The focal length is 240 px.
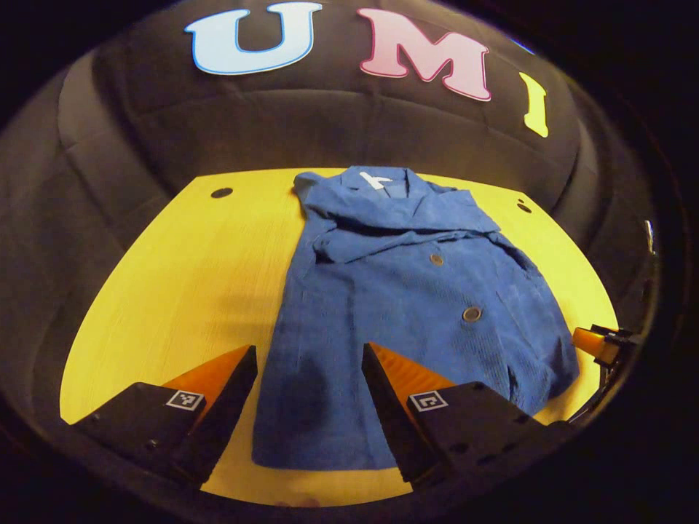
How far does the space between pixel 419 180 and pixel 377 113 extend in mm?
216

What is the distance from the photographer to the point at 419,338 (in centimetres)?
21.4

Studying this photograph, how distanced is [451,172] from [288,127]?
47.6cm

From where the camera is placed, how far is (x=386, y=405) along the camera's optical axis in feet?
0.293

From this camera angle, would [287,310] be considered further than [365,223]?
No

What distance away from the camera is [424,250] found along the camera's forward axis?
315 mm

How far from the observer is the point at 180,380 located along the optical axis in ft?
0.247

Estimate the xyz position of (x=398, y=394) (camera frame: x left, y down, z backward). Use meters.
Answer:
(-0.025, 0.065, -0.087)

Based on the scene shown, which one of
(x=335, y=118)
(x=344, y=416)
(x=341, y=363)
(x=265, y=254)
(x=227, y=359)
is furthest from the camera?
(x=335, y=118)

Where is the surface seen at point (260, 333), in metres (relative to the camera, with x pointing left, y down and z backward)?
(0.092, 0.087, -0.222)

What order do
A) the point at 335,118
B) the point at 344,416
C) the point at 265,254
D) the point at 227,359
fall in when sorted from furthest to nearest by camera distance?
1. the point at 335,118
2. the point at 265,254
3. the point at 344,416
4. the point at 227,359

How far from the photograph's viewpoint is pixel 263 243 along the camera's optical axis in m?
0.331

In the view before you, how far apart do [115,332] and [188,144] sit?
56.1 cm

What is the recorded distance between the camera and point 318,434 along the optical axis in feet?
0.462

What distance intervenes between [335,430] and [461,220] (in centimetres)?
38.4

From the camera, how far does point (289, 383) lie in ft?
0.572

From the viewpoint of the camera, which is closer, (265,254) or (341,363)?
(341,363)

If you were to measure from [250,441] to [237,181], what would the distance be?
0.591 meters

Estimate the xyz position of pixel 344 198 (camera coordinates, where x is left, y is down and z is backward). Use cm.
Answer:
(0.5, -11.7, -36.5)

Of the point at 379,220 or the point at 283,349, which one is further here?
the point at 379,220

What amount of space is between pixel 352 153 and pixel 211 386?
2.031ft

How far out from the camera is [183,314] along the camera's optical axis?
0.224 m

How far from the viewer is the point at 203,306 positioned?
0.237m
